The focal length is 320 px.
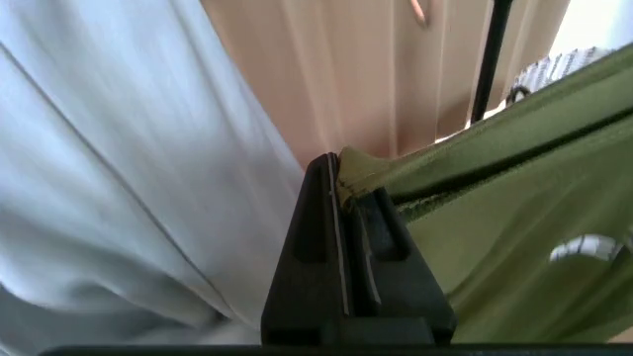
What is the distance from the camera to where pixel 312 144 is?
2.250 ft
